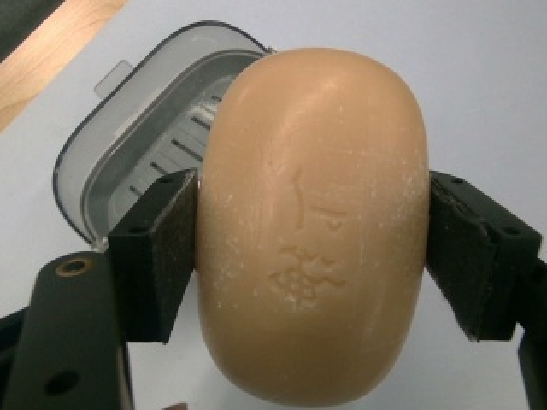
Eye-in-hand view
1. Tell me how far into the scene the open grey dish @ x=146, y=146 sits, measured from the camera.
roughly 197 mm
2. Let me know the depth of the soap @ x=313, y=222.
roughly 82 mm
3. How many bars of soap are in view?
One
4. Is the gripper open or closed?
The gripper's jaws are held apart, with a bar of soap between them.
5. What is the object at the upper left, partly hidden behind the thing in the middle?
An open grey plastic dish
